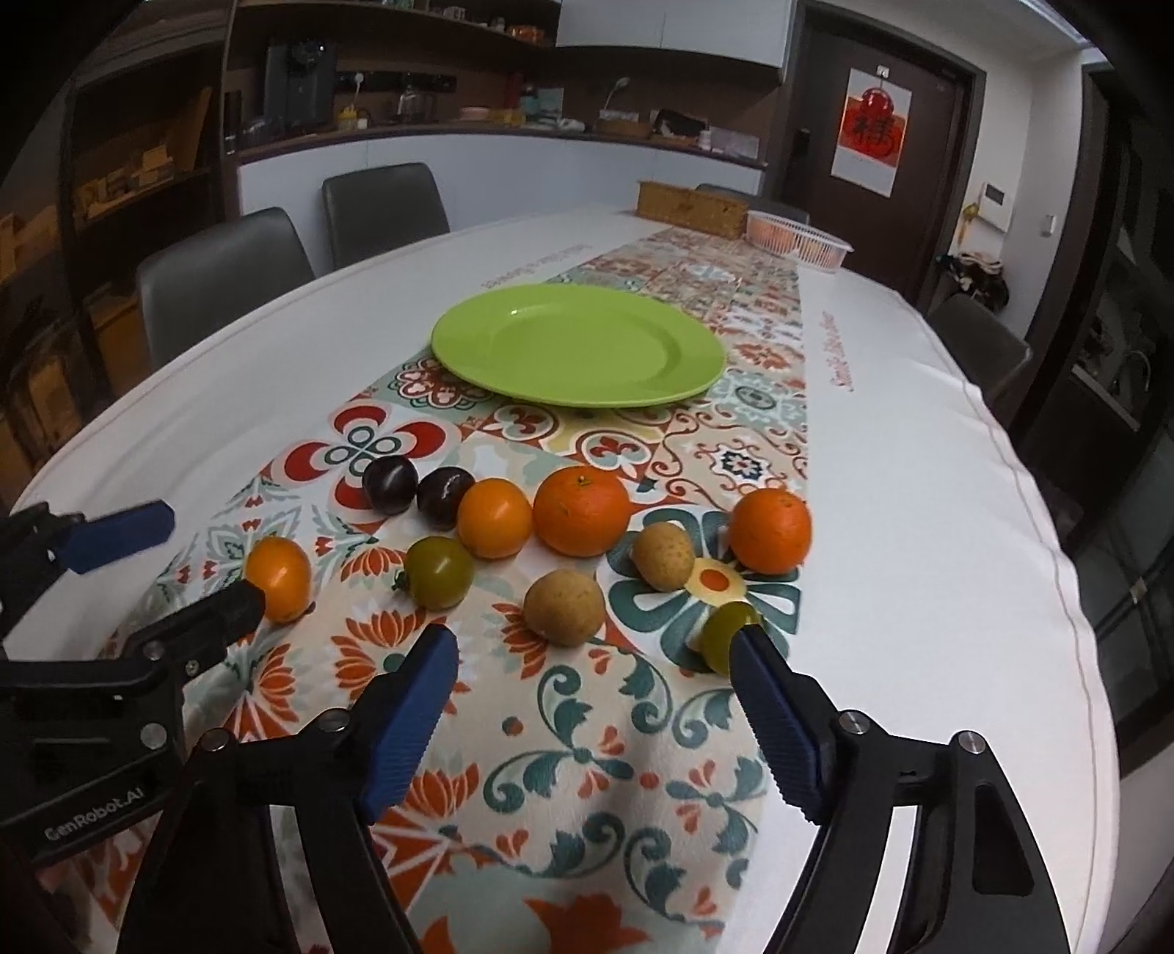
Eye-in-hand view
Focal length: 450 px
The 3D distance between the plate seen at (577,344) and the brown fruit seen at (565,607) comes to 24 cm.
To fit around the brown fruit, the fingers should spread 3 cm.
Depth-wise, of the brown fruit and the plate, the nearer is the brown fruit.
